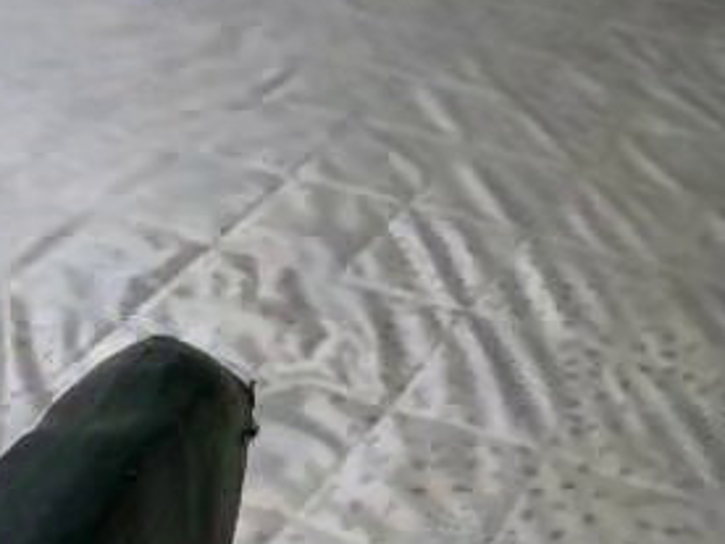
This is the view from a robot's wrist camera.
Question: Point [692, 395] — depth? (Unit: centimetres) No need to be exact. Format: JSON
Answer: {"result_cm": 58}

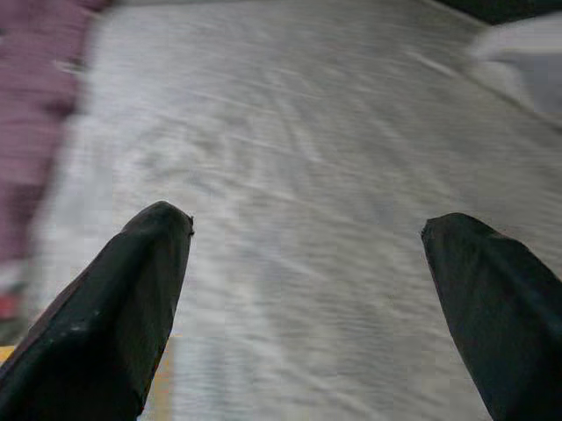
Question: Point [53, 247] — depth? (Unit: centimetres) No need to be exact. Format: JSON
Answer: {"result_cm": 41}

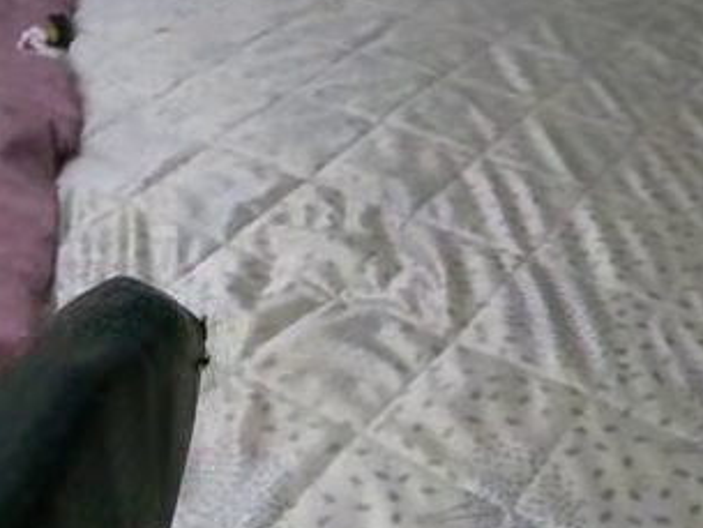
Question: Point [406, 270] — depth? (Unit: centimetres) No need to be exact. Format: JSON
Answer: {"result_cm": 63}

